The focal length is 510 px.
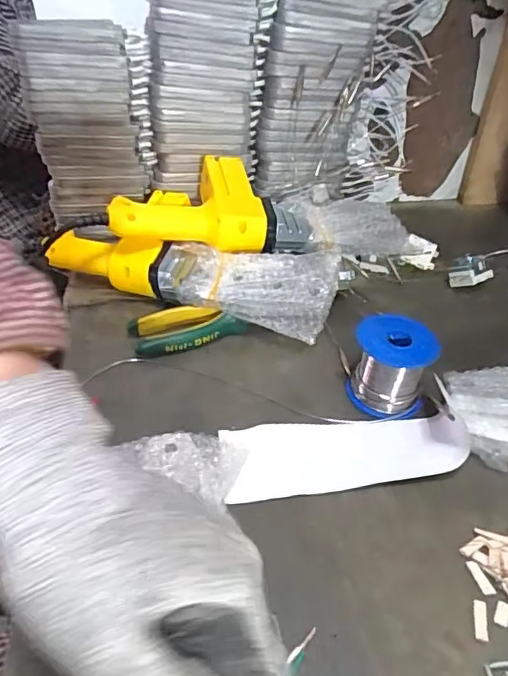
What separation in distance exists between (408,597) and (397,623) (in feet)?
0.057

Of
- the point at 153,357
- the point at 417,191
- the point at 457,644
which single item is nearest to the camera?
the point at 457,644

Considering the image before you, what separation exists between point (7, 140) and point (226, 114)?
1.462 ft

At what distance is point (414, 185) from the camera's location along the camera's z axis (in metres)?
0.714

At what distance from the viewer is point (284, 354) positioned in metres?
0.468

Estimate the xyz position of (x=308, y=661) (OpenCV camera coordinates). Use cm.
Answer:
(3.0, 17.6, 27.7)

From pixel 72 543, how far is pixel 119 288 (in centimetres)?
39.0

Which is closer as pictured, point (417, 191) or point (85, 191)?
point (85, 191)

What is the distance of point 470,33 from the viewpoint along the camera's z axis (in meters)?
0.592

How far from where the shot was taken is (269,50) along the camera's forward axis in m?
0.528

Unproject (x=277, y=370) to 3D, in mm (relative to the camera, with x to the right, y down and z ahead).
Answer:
(20, 28, 450)

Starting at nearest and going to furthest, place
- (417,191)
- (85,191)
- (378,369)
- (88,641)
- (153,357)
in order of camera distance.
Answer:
1. (88,641)
2. (378,369)
3. (153,357)
4. (85,191)
5. (417,191)

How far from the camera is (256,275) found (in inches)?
19.00

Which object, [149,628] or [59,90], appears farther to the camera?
[59,90]

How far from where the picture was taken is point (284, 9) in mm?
517

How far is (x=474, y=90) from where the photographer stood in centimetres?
63.4

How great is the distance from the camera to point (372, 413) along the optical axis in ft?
1.370

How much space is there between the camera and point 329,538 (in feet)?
1.093

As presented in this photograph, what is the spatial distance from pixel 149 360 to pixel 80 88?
301mm

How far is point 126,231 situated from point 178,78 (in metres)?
0.186

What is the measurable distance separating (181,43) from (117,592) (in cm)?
53.1

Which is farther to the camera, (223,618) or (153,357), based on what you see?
(153,357)

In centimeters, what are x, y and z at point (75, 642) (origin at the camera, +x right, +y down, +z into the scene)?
(-5.3, 9.0, 15.1)
